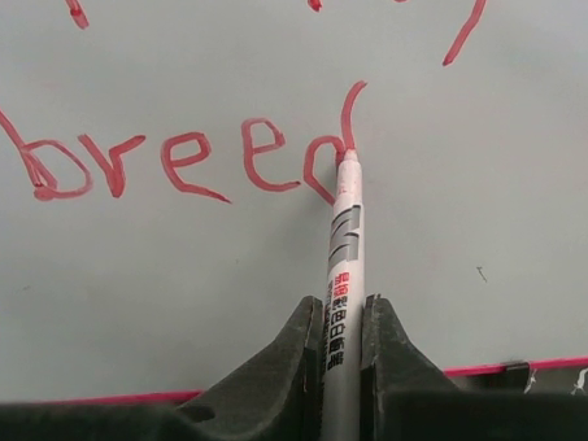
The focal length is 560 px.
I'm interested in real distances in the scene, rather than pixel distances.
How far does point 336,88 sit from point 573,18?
0.260 feet

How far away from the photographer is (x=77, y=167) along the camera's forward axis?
0.200 metres

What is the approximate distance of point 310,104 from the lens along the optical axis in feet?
0.617

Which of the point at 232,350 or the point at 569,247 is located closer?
the point at 569,247

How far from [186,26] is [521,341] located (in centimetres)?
20.5

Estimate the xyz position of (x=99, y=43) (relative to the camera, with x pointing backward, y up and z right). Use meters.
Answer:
(-0.175, 0.051, -0.056)

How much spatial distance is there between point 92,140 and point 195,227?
0.150 ft

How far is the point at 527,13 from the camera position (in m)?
0.171

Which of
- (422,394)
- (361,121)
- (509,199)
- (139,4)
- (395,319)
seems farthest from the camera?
(509,199)

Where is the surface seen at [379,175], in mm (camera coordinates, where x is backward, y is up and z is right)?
(-205, 16, 32)

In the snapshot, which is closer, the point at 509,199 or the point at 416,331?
the point at 509,199

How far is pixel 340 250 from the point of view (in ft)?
0.484

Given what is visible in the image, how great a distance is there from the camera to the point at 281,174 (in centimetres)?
20.4

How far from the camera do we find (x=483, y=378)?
0.292 metres

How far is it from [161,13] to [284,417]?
13.5 centimetres

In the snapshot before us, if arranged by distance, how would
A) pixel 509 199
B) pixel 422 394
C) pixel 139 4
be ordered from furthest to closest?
pixel 509 199 > pixel 139 4 > pixel 422 394

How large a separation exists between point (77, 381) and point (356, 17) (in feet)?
0.650

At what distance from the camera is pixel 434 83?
18.4 cm

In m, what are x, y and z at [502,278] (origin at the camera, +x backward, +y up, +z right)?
(-0.237, -0.025, 0.092)

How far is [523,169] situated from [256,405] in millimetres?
162

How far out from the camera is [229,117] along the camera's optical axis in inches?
7.48

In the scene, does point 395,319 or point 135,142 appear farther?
point 135,142

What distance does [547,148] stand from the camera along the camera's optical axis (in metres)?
0.200
